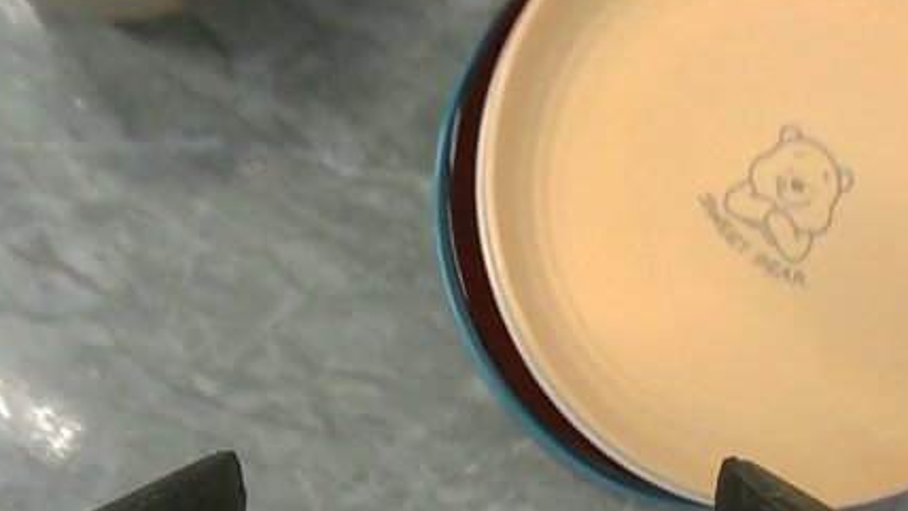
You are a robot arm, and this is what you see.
From the bear drawing seen at (x=788, y=198) to the plate seen at (x=800, y=147) it is 1.8 cm.
The breadth of the bear drawing is about 3.3 cm.
Looking through the camera, the bear drawing is about 28.0 cm away.
